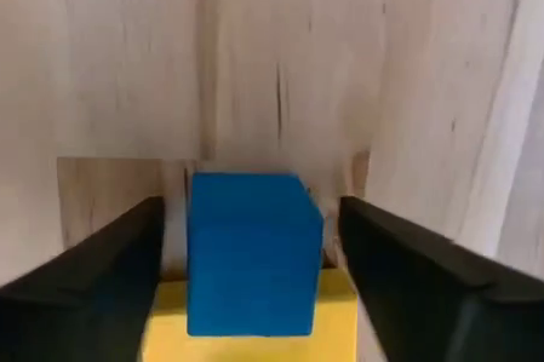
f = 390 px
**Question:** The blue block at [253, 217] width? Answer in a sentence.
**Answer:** That'd be about 2.9 cm.

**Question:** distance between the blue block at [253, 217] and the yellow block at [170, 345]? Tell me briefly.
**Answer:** Just about 5.2 cm.

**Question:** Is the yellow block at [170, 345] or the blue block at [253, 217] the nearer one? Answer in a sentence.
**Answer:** That would be the blue block.

